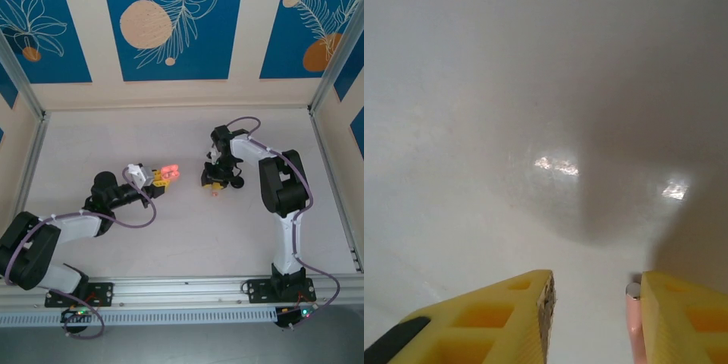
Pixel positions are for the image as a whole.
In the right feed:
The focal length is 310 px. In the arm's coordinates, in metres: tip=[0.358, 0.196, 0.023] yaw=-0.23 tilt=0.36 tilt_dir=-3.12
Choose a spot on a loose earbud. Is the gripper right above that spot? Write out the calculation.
Loose earbud: pixel (634, 320)
Spot straight below the gripper: (606, 264)
Error right in the image ≈ 0.012 m
Error up in the image ≈ -0.016 m
Image right, in the arm's axes = (cos(yaw), sin(yaw)) = (cos(-0.23), sin(-0.23)) = (0.974, -0.228)
Image up, in the arm's axes = (-sin(yaw), cos(yaw)) = (0.228, 0.974)
Move = error right · image right + error up · image up = 0.012 · (0.974, -0.228) + (-0.016) · (0.228, 0.974) = (0.008, -0.018) m
Target = tip + move = (0.358, 0.196) + (0.008, -0.018) = (0.366, 0.178) m
Distance to move = √(0.008² + (-0.018)²) = 0.01970 m
Lined up (within 0.02 m)? 0.01970 < 0.02, so yes
